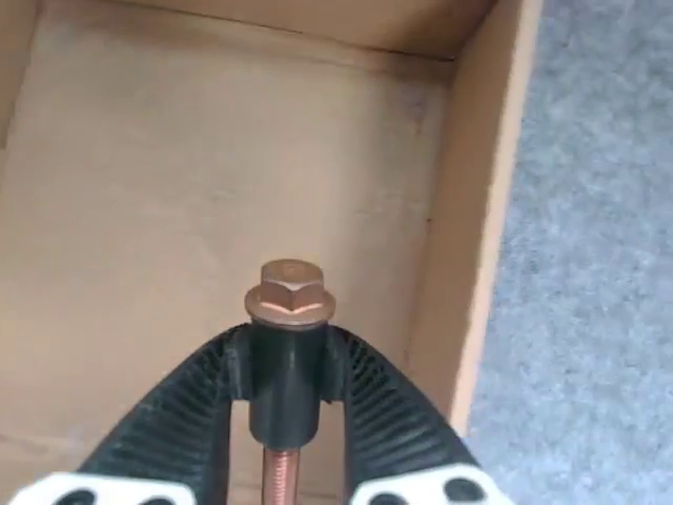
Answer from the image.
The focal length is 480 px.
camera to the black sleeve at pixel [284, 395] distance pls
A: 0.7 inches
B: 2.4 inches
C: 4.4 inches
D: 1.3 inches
C
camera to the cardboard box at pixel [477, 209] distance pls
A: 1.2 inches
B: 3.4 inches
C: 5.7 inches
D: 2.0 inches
C
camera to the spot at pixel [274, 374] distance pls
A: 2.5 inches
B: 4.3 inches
B
